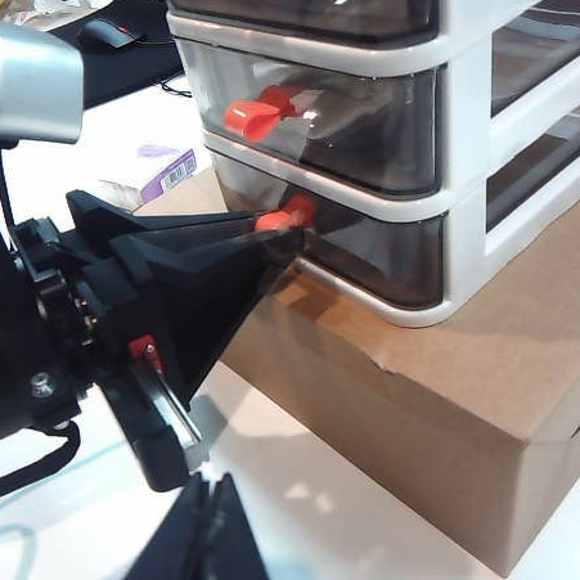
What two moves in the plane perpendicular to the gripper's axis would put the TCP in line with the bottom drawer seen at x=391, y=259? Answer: right by 5.1 centimetres / down by 2.4 centimetres
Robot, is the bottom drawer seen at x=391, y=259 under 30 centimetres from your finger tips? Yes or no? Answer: yes
